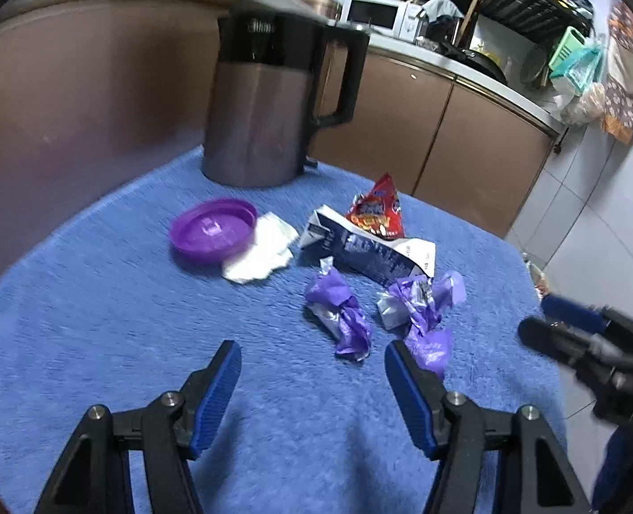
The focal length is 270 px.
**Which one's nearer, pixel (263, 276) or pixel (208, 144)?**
pixel (263, 276)

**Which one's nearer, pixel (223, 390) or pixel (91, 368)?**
pixel (223, 390)

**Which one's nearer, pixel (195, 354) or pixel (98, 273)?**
pixel (195, 354)

